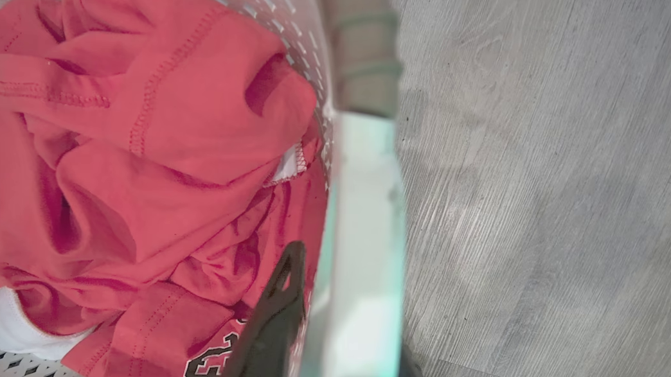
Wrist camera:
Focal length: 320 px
depth from camera for the clothing at [130, 160]
(Unit: centimeters) Round it. Write numbers in words. -> thirteen centimetres
How far is pixel [558, 252] from me, looking through this camera? (Unit: centimeters) Round it. Write numbers in words. -> forty-three centimetres
dist pixel [160, 133] to the clothing at [130, 160]? (Unit: centimeters) Round it. Write numbers in words. -> three centimetres
Which is farther from the spot the photo was taken from, pixel [554, 218] or pixel [177, 1]? -> pixel [554, 218]
Length of the straight line joining pixel [558, 252] and pixel [76, 195]? (Unit: centimeters) Round it. Write numbers in words. -> fifty-one centimetres
So which is further, pixel [6, 326] or pixel [25, 149]? -> pixel [6, 326]
